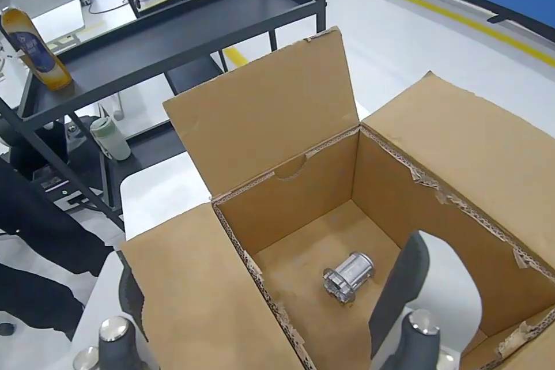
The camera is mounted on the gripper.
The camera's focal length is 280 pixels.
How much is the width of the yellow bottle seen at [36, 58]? 6.3 cm
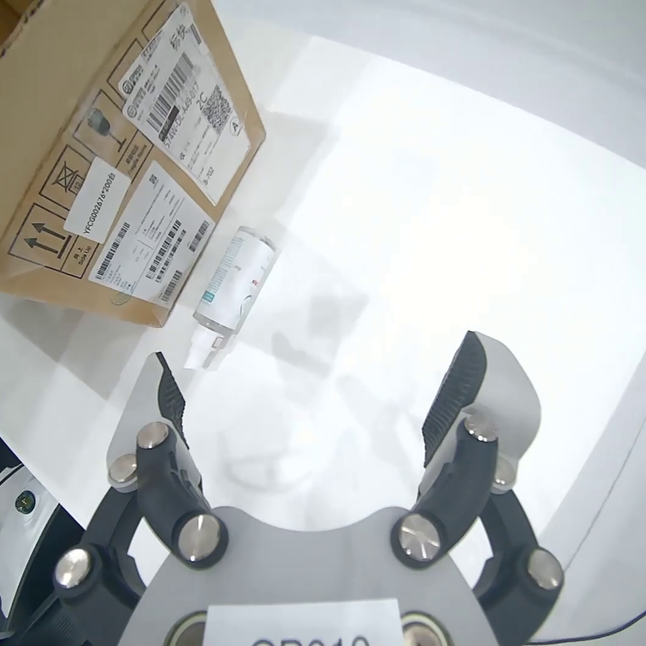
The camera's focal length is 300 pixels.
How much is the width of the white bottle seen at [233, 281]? 4.2 cm
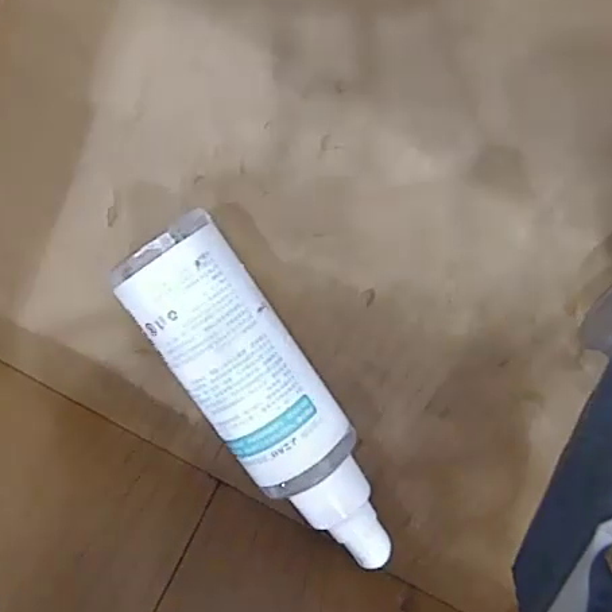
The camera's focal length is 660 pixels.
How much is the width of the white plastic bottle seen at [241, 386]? 3.8 cm
